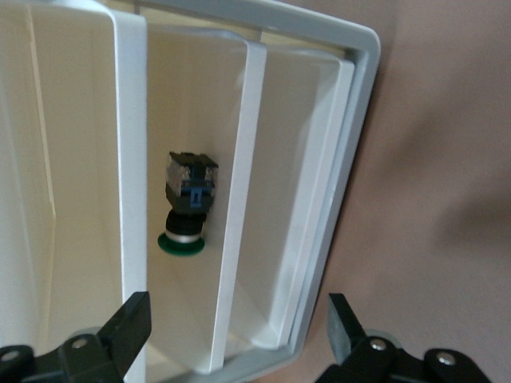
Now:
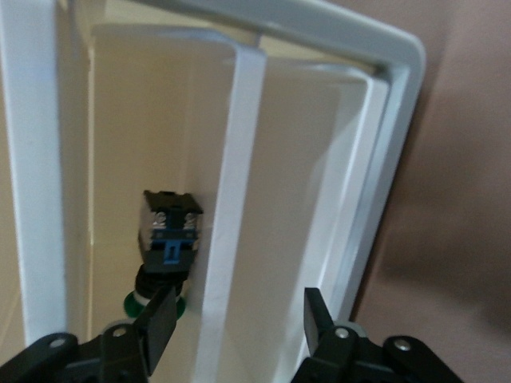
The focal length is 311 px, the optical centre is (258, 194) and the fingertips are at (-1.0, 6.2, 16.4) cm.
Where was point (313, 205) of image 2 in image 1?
[301, 159]
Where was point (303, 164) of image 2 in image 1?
[293, 127]
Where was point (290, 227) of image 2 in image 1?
[283, 178]
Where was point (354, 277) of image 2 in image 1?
[332, 216]
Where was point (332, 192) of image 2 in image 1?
[315, 148]
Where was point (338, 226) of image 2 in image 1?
[319, 175]
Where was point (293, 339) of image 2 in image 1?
[286, 274]
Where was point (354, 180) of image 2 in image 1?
[331, 137]
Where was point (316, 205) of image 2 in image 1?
[303, 159]
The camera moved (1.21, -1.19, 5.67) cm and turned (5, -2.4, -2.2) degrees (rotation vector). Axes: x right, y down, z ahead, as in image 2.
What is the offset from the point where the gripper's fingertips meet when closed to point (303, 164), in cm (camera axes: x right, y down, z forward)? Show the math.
Same point in image 1: (293, 127)
Lens distortion: small
With the camera's turn undone = (293, 127) rotated by (-5, 2.4, 2.2) degrees = (308, 156)
Shift in y = 156 − 164 = -8 px, too small to triangulate
Estimated depth ≈ 19.2 cm
Right of the camera = (x − centre x) × depth / focal length = (303 − 258) × 19.2 / 311 = 2.8 cm
Down from the camera = (y − centre y) × depth / focal length = (164 − 194) × 19.2 / 311 = -1.9 cm
From the fingertips = (right, down, depth) − fingertips = (2.8, -1.9, 19.2) − (-1.0, 6.2, 16.4) = (3.8, -8.1, 2.8) cm
Between the fingers? no
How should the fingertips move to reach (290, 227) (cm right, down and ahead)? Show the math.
Same point in image 1: (283, 178)
Lens distortion: small
With the camera's turn undone = (283, 178) rotated by (-5, 2.4, 2.2) degrees = (296, 206)
Shift in y = 206 − 227 = -21 px
Pixels from centre = 206 − 194 = 12 px
Depth = (focal length × move down − pixels from centre × move ahead) / shift = (311 × (-1.19) − 12 × 5.67) / (-21) = (-370.09 − 68.04) / (-21) = -438.13 / (-21) = 20.9 cm
Right of the camera = (x − centre x) × depth / focal length = (290 − 258) × 20.9 / 311 = 2.2 cm
Down from the camera = (y − centre y) × depth / focal length = (227 − 194) × 20.9 / 311 = 2.2 cm
From the fingertips = (right, down, depth) − fingertips = (2.2, 2.2, 20.9) − (-1.0, 6.2, 16.4) = (3.2, -4.0, 4.5) cm
Between the fingers? no
